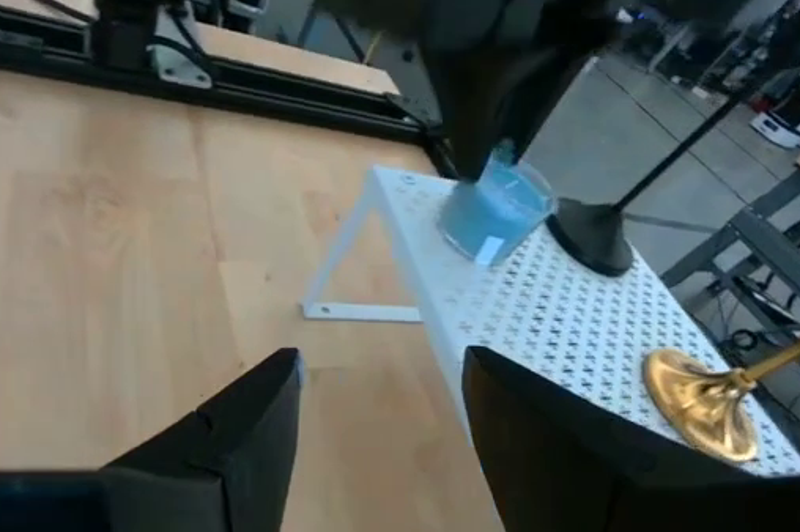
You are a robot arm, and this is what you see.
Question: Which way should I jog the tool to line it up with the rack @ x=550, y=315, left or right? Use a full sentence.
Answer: With the gripper as reference, the rack @ x=550, y=315 sits to the right.

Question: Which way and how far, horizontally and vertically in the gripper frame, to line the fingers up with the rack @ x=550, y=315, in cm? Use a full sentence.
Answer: The sideways and vertical offset from the gripper's axis to the rack @ x=550, y=315 is 10.9 cm right and 6.0 cm down.

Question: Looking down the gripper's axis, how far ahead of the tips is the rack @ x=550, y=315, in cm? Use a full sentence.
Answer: The approach-axis offset between the TCP and the rack @ x=550, y=315 is 15.9 cm.

